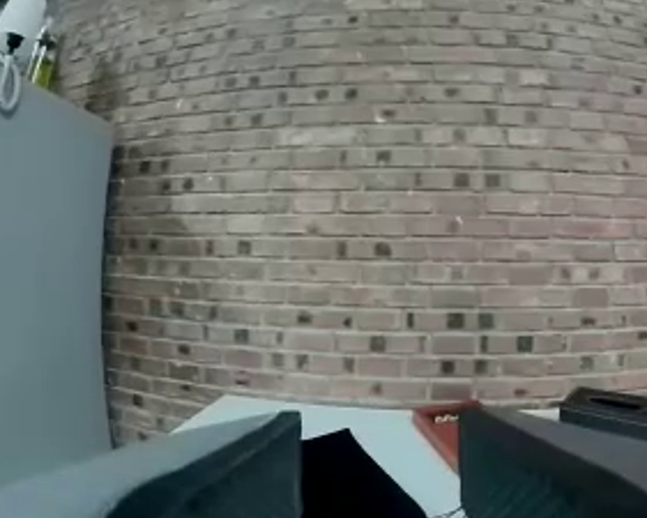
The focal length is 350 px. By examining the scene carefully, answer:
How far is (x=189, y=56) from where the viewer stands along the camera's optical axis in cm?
95.7

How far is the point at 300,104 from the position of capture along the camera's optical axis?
88.0 cm

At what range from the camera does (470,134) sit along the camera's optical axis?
0.785 m

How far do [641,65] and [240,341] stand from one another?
1.389 metres

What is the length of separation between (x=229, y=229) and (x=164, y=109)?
1.439 ft

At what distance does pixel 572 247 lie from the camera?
73.0 centimetres

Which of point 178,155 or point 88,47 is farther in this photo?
point 88,47

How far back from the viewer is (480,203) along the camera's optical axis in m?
0.782

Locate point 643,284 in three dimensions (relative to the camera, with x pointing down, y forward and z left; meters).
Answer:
(0.074, 0.682, -0.828)

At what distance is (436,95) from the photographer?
0.803 m

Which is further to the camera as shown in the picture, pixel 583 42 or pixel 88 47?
pixel 88 47

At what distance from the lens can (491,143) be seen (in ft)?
2.539

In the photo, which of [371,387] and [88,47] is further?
[88,47]

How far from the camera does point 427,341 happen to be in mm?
811

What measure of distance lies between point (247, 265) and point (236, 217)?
0.132 metres

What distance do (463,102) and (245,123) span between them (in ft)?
1.920

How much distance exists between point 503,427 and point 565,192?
88.7 centimetres

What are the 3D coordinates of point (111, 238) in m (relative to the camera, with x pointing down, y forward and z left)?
(-0.060, 1.006, 0.653)

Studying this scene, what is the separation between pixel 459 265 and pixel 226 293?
603 millimetres

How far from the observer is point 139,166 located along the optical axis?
986mm

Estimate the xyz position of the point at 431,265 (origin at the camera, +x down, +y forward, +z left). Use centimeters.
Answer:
(1.7, 80.8, -26.0)
